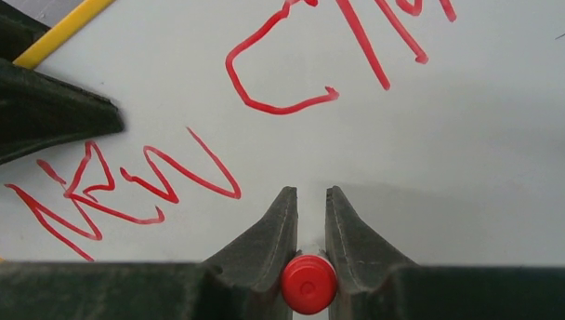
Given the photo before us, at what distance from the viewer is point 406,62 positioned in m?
0.15

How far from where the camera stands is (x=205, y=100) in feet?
0.55

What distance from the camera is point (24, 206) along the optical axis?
20.6cm

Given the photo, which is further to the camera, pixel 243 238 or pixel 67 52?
pixel 67 52

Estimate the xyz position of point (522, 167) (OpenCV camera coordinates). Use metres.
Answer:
(0.108, 0.004, 0.172)

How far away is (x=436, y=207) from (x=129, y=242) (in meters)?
0.15

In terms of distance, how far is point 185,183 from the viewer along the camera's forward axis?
191 mm

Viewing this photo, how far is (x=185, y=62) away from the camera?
0.16m

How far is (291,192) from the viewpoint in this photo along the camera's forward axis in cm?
14.1

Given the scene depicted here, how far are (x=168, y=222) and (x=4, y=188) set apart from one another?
0.08 metres

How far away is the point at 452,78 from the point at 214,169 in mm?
110

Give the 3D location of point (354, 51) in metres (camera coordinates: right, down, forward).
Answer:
(0.028, -0.042, 0.153)

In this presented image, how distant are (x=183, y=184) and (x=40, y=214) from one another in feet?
0.25

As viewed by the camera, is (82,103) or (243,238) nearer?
(243,238)

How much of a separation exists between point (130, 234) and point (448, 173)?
0.16 m

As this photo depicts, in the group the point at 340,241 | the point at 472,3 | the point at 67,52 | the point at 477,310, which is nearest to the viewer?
the point at 477,310

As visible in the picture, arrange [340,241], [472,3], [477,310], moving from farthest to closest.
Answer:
[472,3] > [340,241] > [477,310]

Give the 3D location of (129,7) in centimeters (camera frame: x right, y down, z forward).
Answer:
(-5.6, -5.6, 15.0)

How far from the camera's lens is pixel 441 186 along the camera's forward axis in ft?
0.59

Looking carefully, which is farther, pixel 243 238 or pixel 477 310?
pixel 243 238

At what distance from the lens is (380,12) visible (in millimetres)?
145

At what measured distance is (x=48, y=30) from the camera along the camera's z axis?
170mm

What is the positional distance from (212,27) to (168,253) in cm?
12.0
